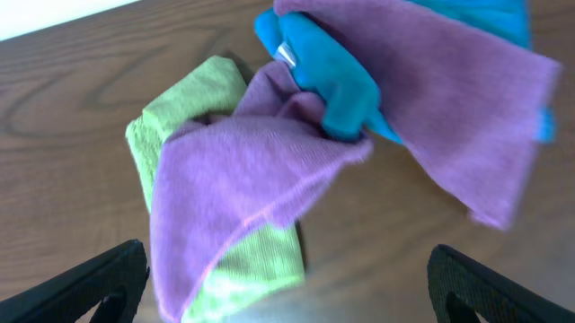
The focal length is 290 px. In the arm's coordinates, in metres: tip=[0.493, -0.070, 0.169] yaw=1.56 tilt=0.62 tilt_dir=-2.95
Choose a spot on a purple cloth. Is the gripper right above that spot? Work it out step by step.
Purple cloth: at (465, 84)
Going straight down, the gripper lands at: (312, 232)
Offset right in the image: about 0.112 m
Offset up in the image: about 0.107 m
Image right, in the arm's axes = (cos(yaw), sin(yaw)) = (cos(1.56), sin(1.56)) = (0.011, 1.000)
Image up, in the arm's axes = (-sin(yaw), cos(yaw)) = (-1.000, 0.011)
Move = offset right * image right + offset up * image up = 0.112 * (0.011, 1.000) + 0.107 * (-1.000, 0.011) = (-0.106, 0.113) m
Goal = tip + move = (0.493, -0.070) + (-0.106, 0.113) = (0.387, 0.043) m
Distance to move = sqrt((-0.106)^2 + 0.113^2) = 0.155 m
Lined up (within 0.02 m)? 0.155 >= 0.02, so no
